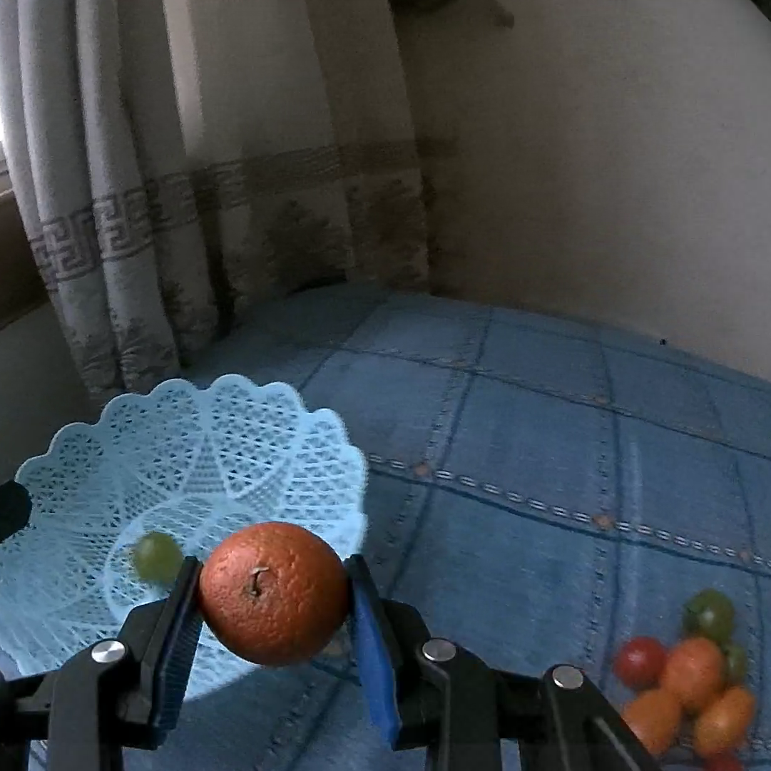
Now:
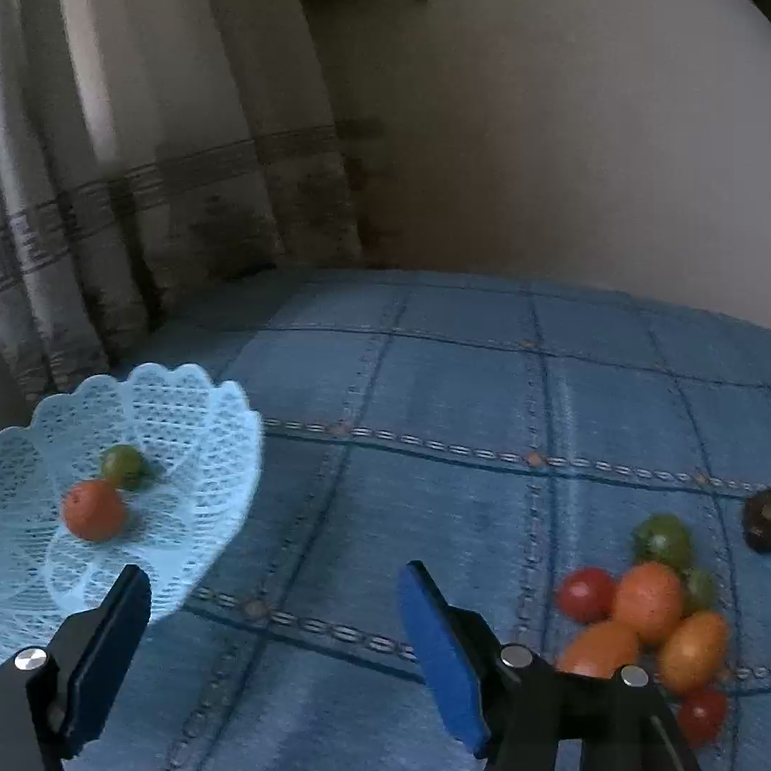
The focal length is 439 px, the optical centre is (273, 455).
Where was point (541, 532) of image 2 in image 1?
[605, 595]
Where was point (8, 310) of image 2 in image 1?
[82, 298]
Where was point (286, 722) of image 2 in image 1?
[357, 764]
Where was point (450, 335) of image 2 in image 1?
[528, 381]
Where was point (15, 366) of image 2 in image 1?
[81, 357]
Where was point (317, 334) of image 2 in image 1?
[397, 362]
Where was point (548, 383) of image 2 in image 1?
[619, 443]
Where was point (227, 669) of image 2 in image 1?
[302, 708]
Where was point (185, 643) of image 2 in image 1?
[259, 678]
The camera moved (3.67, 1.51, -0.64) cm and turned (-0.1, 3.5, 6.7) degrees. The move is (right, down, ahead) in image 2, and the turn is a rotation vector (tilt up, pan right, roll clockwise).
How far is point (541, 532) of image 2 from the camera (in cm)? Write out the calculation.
In image 1: (605, 595)
Lens distortion: too large to triangulate
Depth ~ 19.8 cm
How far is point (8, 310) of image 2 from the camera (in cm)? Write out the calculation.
In image 1: (82, 298)
Lens distortion: too large to triangulate
Depth ~ 28.7 cm
